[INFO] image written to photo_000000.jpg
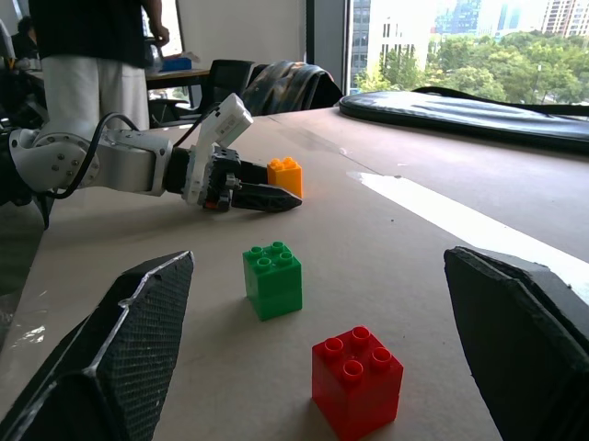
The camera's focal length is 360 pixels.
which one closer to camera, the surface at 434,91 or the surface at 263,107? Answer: The surface at 434,91
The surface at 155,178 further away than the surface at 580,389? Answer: Yes
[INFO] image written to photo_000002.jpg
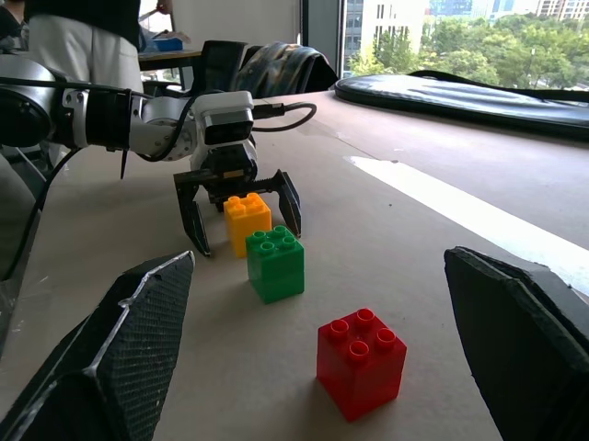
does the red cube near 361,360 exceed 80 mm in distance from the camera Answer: Yes
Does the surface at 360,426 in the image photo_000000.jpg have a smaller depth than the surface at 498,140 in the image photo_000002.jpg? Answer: Yes
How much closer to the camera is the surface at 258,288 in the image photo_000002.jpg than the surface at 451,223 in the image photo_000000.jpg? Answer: 94 mm
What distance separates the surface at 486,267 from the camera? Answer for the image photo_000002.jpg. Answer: 82 mm
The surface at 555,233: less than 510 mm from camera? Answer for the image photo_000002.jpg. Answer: Yes
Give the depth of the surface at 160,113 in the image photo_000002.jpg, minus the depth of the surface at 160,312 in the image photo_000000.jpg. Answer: 279 mm
